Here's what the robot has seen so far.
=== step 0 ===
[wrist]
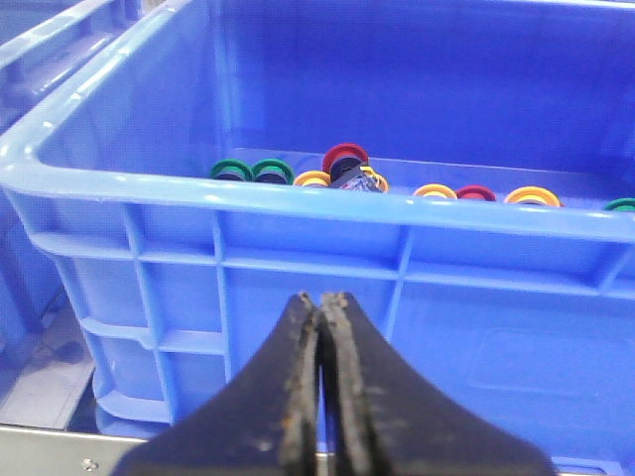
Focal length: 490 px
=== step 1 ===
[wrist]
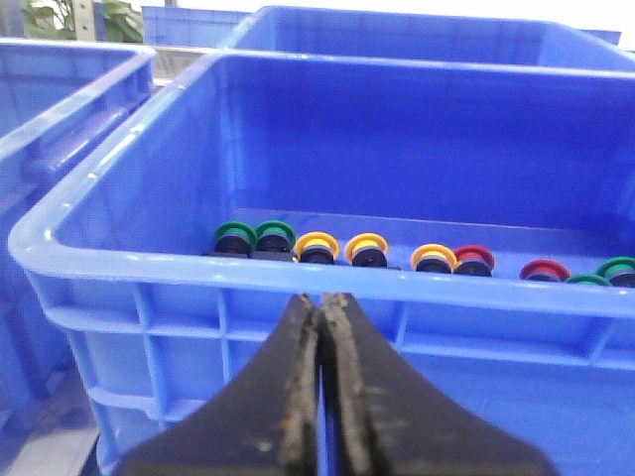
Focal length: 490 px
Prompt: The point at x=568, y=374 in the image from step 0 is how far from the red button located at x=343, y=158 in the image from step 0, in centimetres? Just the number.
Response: 22.6

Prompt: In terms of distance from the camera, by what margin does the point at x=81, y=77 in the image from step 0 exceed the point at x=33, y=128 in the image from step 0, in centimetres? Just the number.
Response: 3.8

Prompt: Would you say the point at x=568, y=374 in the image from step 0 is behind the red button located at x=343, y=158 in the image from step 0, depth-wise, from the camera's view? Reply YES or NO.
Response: NO

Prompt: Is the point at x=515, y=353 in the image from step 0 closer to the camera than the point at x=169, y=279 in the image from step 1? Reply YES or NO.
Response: NO

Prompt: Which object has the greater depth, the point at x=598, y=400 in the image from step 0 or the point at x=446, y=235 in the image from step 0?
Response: point at x=598, y=400 in the image from step 0

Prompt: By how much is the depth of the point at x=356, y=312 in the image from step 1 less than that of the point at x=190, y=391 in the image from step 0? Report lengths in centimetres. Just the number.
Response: 13.0

